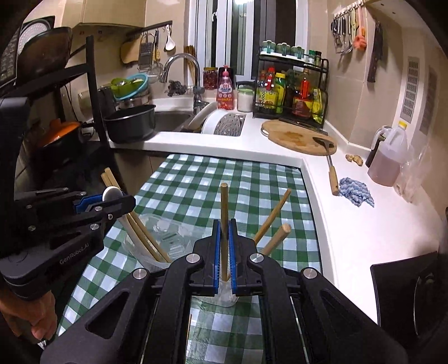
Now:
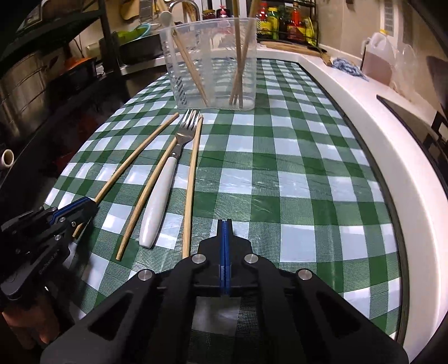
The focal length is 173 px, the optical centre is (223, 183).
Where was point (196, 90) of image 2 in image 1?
hidden
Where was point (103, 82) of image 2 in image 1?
[90, 156]
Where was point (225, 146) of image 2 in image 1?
[204, 354]
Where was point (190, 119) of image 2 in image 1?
hidden
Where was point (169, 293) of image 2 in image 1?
on the gripper
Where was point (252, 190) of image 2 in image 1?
out of view
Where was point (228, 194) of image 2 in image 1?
out of view
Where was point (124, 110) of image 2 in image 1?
[108, 251]
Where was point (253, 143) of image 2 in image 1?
[225, 354]
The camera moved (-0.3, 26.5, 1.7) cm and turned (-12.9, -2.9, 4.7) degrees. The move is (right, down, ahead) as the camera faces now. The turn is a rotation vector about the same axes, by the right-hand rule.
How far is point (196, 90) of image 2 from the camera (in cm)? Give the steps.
Same point in image 1: hidden, so can't triangulate
Depth ≈ 24.9 cm
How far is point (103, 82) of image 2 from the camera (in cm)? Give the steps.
Same point in image 1: (90, 156)
Lens distortion: too large to triangulate
Depth ≈ 53.5 cm
